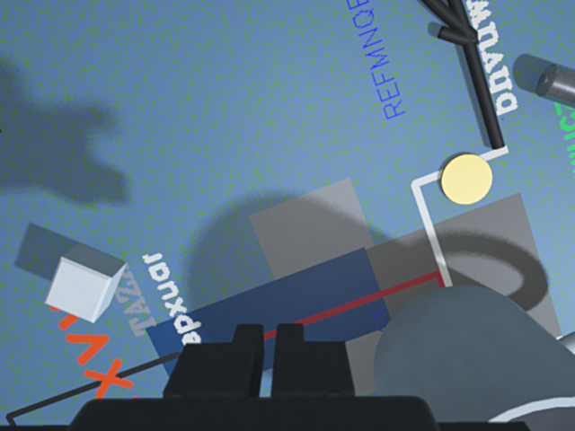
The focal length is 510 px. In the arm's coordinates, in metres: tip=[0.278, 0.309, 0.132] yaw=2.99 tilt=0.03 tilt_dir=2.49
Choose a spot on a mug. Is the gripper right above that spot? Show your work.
Mug: at (478, 360)
Going straight down, the gripper lands at: (275, 266)
Gap right in the image ≈ 0.074 m
Gap up in the image ≈ -0.015 m
Image right, in the arm's axes = (cos(yaw), sin(yaw)) = (cos(2.99), sin(2.99)) = (-0.989, 0.151)
Image up, in the arm's axes = (-sin(yaw), cos(yaw)) = (-0.151, -0.989)
Move = gap right * image right + gap up * image up = 0.074 * (-0.989, 0.151) + (-0.015) * (-0.151, -0.989) = (-0.071, 0.026) m
New position = tip + move = (0.278, 0.309) + (-0.071, 0.026) = (0.207, 0.335) m
Distance to move = sqrt((-0.071)^2 + 0.026^2) = 0.076 m
Lined up (within 0.02 m)? 0.076 >= 0.02, so no
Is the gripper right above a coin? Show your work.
Coin: at (466, 179)
Going straight down, the gripper lands at: (275, 266)
Gap right in the image ≈ 0.090 m
Gap up in the image ≈ 0.040 m
Image right, in the arm's axes = (cos(yaw), sin(yaw)) = (cos(2.99), sin(2.99)) = (-0.989, 0.151)
Image up, in the arm's axes = (-sin(yaw), cos(yaw)) = (-0.151, -0.989)
Move = gap right * image right + gap up * image up = 0.090 * (-0.989, 0.151) + 0.040 * (-0.151, -0.989) = (-0.095, -0.026) m
New position = tip + move = (0.278, 0.309) + (-0.095, -0.026) = (0.183, 0.283) m
Distance to move = sqrt((-0.095)^2 + (-0.026)^2) = 0.098 m
Lined up (within 0.02 m)? 0.098 >= 0.02, so no
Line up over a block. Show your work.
Block: at (84, 282)
Going straight down, the gripper lands at: (275, 266)
Gap right in the image ≈ -0.081 m
Gap up in the image ≈ 0.003 m
Image right, in the arm's axes = (cos(yaw), sin(yaw)) = (cos(2.99), sin(2.99)) = (-0.989, 0.151)
Image up, in the arm's axes = (-sin(yaw), cos(yaw)) = (-0.151, -0.989)
Move = gap right * image right + gap up * image up = -0.081 * (-0.989, 0.151) + 0.003 * (-0.151, -0.989) = (0.080, -0.015) m
New position = tip + move = (0.278, 0.309) + (0.080, -0.015) = (0.358, 0.294) m
Distance to move = sqrt(0.080^2 + (-0.015)^2) = 0.081 m
Already lined up (within 0.02 m)? 0.081 >= 0.02, so no
